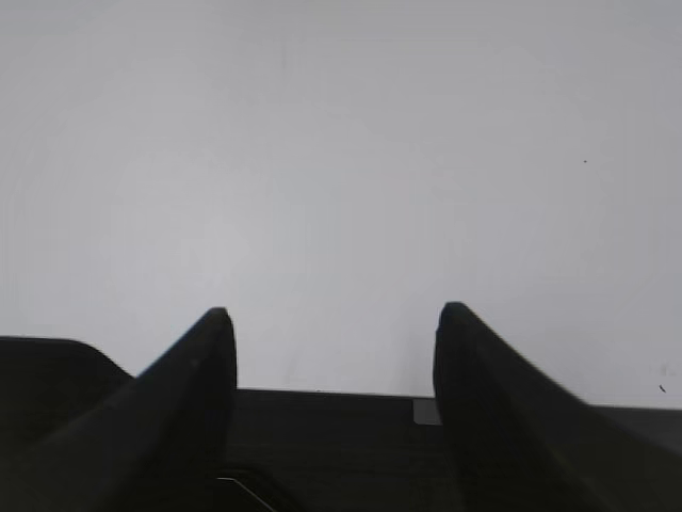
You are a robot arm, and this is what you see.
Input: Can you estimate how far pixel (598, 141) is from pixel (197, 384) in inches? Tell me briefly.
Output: Straight-line distance, pixel (197, 384) to pixel (598, 141): 13.6 in.
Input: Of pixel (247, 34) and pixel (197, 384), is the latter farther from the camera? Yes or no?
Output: no
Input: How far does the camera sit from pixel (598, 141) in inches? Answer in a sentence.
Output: The distance from the camera to pixel (598, 141) is 14.1 in.
